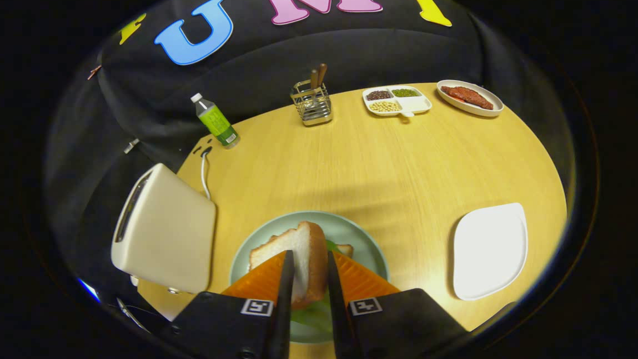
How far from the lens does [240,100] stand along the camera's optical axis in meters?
0.581

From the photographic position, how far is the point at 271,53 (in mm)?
440

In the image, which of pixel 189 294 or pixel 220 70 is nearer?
pixel 189 294

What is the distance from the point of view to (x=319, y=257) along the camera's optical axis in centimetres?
12.7

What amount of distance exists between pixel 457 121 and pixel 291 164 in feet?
1.264

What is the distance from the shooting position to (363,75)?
1.695 feet

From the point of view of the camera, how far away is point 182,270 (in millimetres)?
171

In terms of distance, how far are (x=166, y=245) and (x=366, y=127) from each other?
43.7cm

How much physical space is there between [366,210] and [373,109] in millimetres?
286

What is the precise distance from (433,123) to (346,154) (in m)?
0.212

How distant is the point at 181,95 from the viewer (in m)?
0.507

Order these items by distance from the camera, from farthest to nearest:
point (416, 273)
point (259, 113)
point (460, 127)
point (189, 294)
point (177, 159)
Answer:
point (177, 159), point (259, 113), point (460, 127), point (189, 294), point (416, 273)

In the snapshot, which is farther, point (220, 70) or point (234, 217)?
point (220, 70)

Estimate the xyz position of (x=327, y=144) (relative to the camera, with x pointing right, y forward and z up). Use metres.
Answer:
(0.019, 0.368, 0.082)

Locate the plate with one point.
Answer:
(365, 240)

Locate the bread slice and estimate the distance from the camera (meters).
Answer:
[298, 257], 0.131 meters

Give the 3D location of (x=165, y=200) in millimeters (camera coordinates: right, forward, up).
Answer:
(-222, 193, -35)

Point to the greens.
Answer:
(312,314)

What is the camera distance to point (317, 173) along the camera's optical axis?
32.0 centimetres

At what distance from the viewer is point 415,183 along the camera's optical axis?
246 mm
